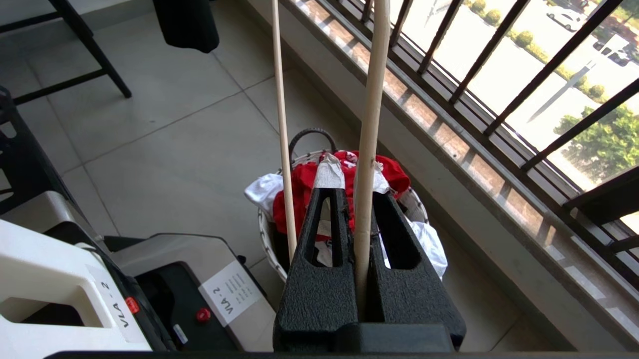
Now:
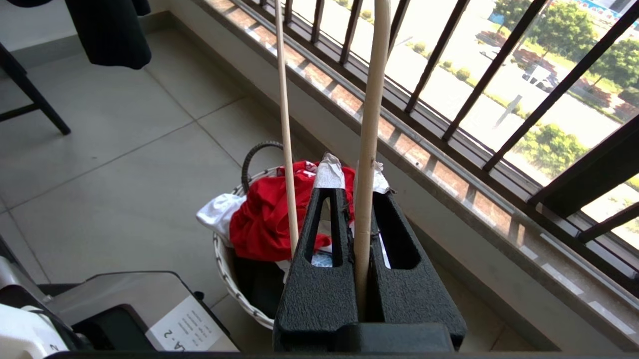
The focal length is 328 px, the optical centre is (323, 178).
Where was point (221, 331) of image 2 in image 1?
[260, 293]
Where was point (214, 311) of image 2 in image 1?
[254, 274]
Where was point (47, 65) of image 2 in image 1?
[111, 27]
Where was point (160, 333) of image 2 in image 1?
[210, 289]
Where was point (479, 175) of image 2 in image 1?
[517, 174]
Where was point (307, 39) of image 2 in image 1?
[358, 17]
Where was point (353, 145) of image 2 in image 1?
[393, 131]
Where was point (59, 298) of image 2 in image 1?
[130, 250]
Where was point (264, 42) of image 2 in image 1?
[314, 17]
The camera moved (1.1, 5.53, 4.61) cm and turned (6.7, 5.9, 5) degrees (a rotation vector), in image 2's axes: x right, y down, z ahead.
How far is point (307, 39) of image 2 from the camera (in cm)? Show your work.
In image 1: (358, 17)
Lens distortion: small
Corrected for the turn = (358, 17) rotated by (-6.7, -5.9, -5) degrees = (311, 62)
Parallax in y = 62 - 39 = 23 px
Pixels from centre = 62 - 178 = -116 px
Depth = (focal length × move down - pixels from centre × move ahead) / parallax = (328 × 5.53 - (-116) × 4.61) / 23 = (1813.84 - (-534.76)) / 23 = 2348.6 / 23 = 102.1 cm
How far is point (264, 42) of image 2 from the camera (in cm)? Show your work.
In image 1: (314, 17)
Lens distortion: small
Corrected for the turn = (314, 17) rotated by (-6.7, -5.9, -5) degrees = (269, 64)
Parallax in y = 64 - 42 = 22 px
Pixels from centre = 64 - 178 = -114 px
Depth = (focal length × move down - pixels from centre × move ahead) / parallax = (328 × 5.53 - (-114) × 4.61) / 22 = (1813.84 - (-525.54)) / 22 = 2339.38 / 22 = 106.3 cm
